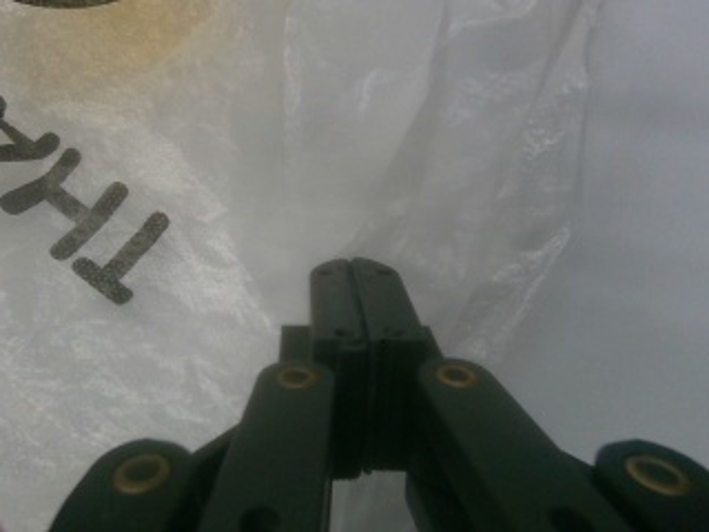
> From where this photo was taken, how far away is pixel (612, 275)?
153 mm
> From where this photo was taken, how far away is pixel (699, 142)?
155 mm
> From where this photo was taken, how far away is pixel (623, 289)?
151 mm
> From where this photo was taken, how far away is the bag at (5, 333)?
143 mm
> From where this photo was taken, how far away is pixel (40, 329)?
144 mm
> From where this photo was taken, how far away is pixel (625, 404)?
141 mm
